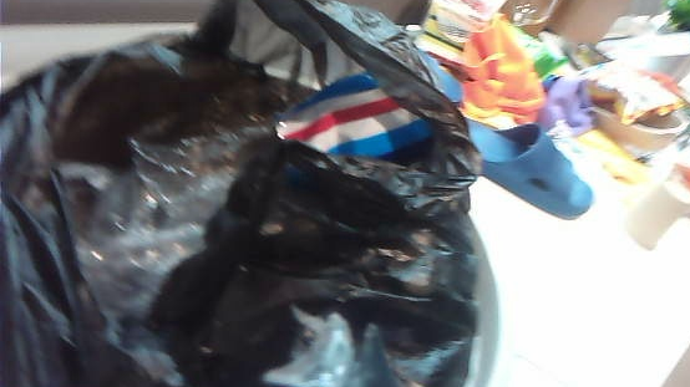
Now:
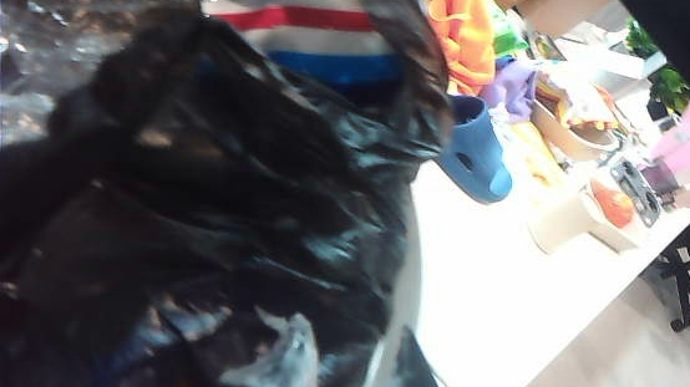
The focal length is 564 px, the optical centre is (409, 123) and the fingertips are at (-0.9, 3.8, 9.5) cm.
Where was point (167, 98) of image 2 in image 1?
[272, 199]
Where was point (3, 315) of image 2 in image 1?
[208, 365]
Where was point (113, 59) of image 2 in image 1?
[236, 183]
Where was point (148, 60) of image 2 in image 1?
[257, 177]
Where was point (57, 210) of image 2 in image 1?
[224, 292]
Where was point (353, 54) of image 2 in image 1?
[390, 129]
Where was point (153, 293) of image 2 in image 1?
[296, 329]
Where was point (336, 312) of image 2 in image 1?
[428, 318]
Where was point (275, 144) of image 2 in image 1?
[350, 209]
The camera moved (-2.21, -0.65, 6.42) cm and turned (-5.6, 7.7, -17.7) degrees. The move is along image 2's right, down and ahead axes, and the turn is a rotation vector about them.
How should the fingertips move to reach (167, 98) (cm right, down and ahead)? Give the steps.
Same point in image 1: (272, 199)
Lens distortion: small, but the parallax is too slight for a reliable depth
Depth by eye ≈ 13.0 cm
Right of the camera = (x − centre x) × depth ÷ focal length = (167 − 409) × 13.0 ÷ 564 = -5.6 cm
Down from the camera = (y − centre y) × depth ÷ focal length = (98 − 123) × 13.0 ÷ 564 = -0.6 cm
From the fingertips = (right, down, depth) − fingertips = (-5.6, -0.6, 13.0) − (-0.9, 3.8, 9.5) = (-4.7, -4.4, 3.5) cm
Between the fingers? no
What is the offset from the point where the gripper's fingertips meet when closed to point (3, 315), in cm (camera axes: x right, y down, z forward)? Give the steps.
Same point in image 1: (208, 365)
Lens distortion: small
Without the rotation = (208, 365) rotated by (5.6, -7.7, 17.7) degrees = (67, 231)
Parallax in y = 231 − 315 = -84 px
Pixels from centre = 231 − 123 = 108 px
Depth = (focal length × move down − pixels from centre × move ahead) ÷ parallax = (564 × (-0.65) − 108 × 6.42) ÷ (-84) = (-366.6 − 693.36) ÷ (-84) = -1059.96 ÷ (-84) = 12.6 cm
Right of the camera = (x − centre x) × depth ÷ focal length = (3 − 409) × 12.6 ÷ 564 = -9.1 cm
Down from the camera = (y − centre y) × depth ÷ focal length = (315 − 123) × 12.6 ÷ 564 = 4.3 cm
From the fingertips = (right, down, depth) − fingertips = (-9.1, 4.3, 12.6) − (-0.9, 3.8, 9.5) = (-8.2, 0.5, 3.1) cm
Between the fingers? no
